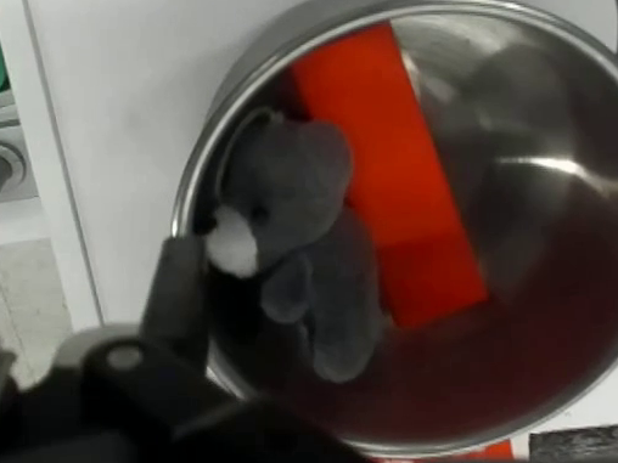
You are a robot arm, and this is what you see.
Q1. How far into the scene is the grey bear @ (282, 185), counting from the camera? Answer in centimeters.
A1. 21.8

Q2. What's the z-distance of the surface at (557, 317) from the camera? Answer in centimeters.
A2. 24.1

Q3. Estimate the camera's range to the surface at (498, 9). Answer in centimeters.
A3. 19.2

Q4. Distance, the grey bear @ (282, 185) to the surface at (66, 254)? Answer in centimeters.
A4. 8.3

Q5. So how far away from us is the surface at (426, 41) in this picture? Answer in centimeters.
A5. 23.2

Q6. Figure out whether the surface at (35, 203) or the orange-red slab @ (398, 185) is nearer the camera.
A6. orange-red slab @ (398, 185)

